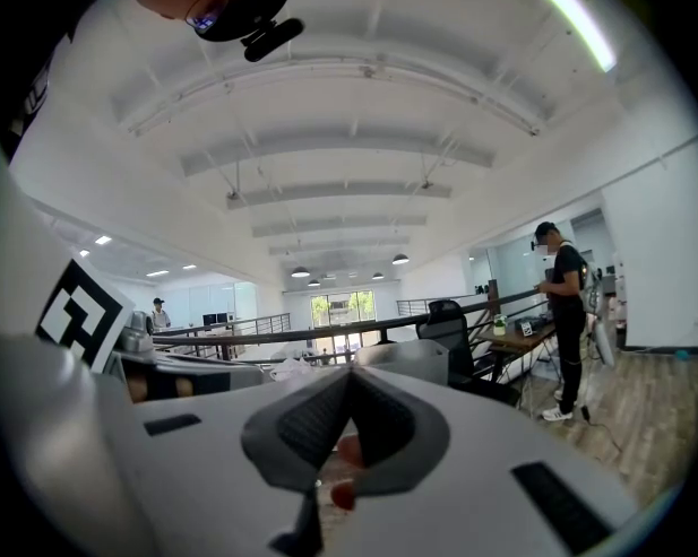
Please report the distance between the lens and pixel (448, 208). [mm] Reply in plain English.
In this image, the depth of pixel (448, 208) is roughly 4252 mm.
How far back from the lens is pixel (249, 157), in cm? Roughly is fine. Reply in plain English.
The range from the camera to pixel (249, 157) is 207 cm.
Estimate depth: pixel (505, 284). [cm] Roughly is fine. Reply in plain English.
From where the picture was taken, pixel (505, 284) is about 414 cm away.
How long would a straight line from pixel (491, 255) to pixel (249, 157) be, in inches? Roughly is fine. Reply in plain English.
Straight-line distance, pixel (491, 255) to pixel (249, 157): 258 in.
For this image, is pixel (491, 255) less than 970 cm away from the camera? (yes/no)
yes
